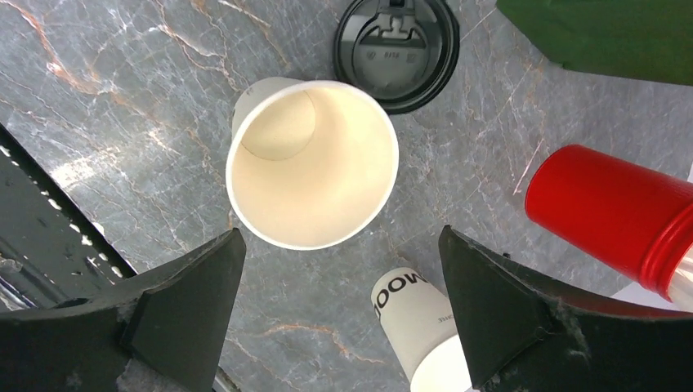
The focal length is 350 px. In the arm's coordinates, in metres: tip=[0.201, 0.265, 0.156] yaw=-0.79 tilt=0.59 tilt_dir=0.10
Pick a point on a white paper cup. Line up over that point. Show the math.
White paper cup: pixel (314, 161)
Where the gripper would land: (271, 145)
Offset right in the picture ≈ 0.025 m
Offset up in the picture ≈ -0.007 m
Picture right, in the arm's axes = (cos(yaw), sin(yaw)) = (cos(-0.79), sin(-0.79)) = (0.704, -0.710)
Picture up, in the arm's axes = (-sin(yaw), cos(yaw)) = (0.710, 0.704)
Move = offset right · picture right + offset up · picture up = 0.025 · (0.704, -0.710) + (-0.007) · (0.710, 0.704) = (0.013, -0.023) m
Goal = tip + move = (0.201, 0.265) + (0.013, -0.023) = (0.214, 0.242) m
Length of the move = √(0.013² + (-0.023)²) = 0.026 m
Lined up before the move (within 0.02 m)? 0.026 ≥ 0.02, so no
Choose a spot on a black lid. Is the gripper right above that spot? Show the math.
Black lid: pixel (395, 51)
Where the gripper would land: (271, 145)
Offset right in the picture ≈ 0.105 m
Offset up in the picture ≈ 0.065 m
Picture right, in the arm's axes = (cos(yaw), sin(yaw)) = (cos(-0.79), sin(-0.79)) = (0.704, -0.710)
Picture up, in the arm's axes = (-sin(yaw), cos(yaw)) = (0.710, 0.704)
Move = offset right · picture right + offset up · picture up = 0.105 · (0.704, -0.710) + 0.065 · (0.710, 0.704) = (0.120, -0.029) m
Goal = tip + move = (0.201, 0.265) + (0.120, -0.029) = (0.321, 0.236) m
Length of the move = √(0.120² + (-0.029)²) = 0.123 m
Lined up (within 0.02 m)? 0.123 ≥ 0.02, so no
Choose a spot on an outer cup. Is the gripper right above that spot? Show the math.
Outer cup: pixel (610, 204)
Where the gripper would land: (271, 145)
Offset right in the picture ≈ 0.301 m
Offset up in the picture ≈ -0.071 m
Picture right, in the arm's axes = (cos(yaw), sin(yaw)) = (cos(-0.79), sin(-0.79)) = (0.704, -0.710)
Picture up, in the arm's axes = (-sin(yaw), cos(yaw)) = (0.710, 0.704)
Move = offset right · picture right + offset up · picture up = 0.301 · (0.704, -0.710) + (-0.071) · (0.710, 0.704) = (0.161, -0.264) m
Goal = tip + move = (0.201, 0.265) + (0.161, -0.264) = (0.362, 0.001) m
Length of the move = √(0.161² + (-0.264)²) = 0.309 m
Lined up (within 0.02 m)? 0.309 ≥ 0.02, so no
